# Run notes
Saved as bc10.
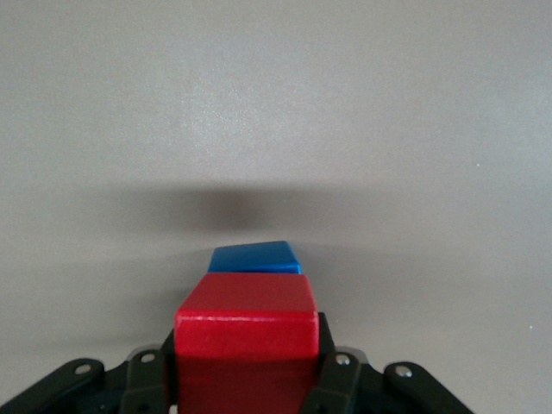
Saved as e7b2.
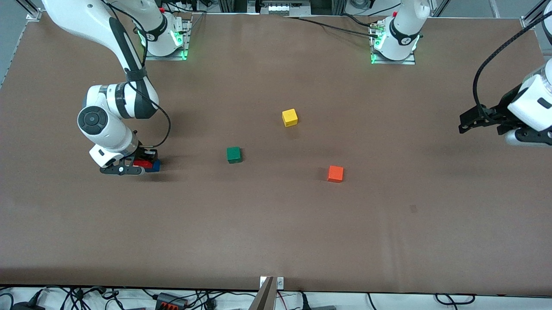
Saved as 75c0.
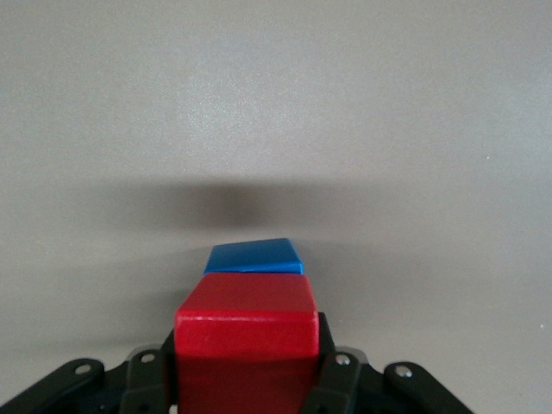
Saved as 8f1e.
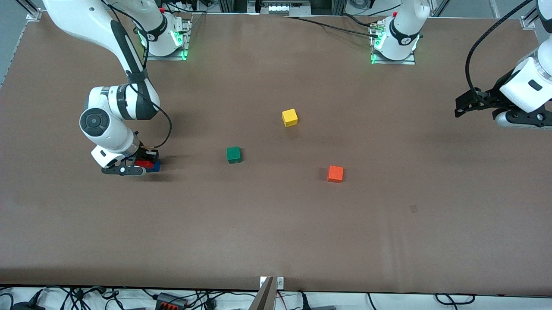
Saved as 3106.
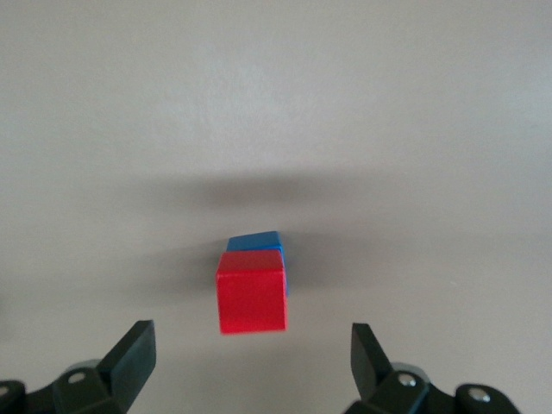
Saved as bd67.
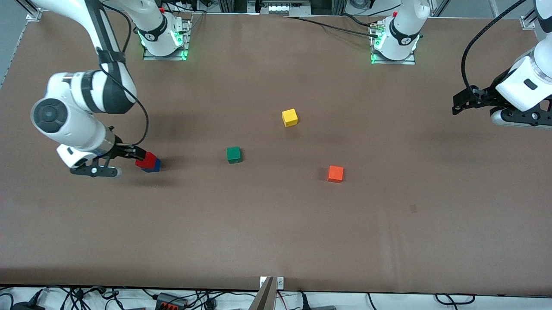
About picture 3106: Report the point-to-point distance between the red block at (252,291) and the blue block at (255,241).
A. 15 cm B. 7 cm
B.
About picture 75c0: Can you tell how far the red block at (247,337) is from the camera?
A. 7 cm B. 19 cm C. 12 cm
C.
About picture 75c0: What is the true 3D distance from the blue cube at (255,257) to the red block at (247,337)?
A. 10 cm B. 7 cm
B.
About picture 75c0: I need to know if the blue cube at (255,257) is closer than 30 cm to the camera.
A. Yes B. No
A.
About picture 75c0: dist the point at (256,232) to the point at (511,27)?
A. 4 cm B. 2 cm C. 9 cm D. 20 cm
D.
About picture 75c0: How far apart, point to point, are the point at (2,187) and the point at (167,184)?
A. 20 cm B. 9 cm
B.
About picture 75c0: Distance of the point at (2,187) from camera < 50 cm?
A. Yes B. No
A.
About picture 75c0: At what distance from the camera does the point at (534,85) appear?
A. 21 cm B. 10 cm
A.
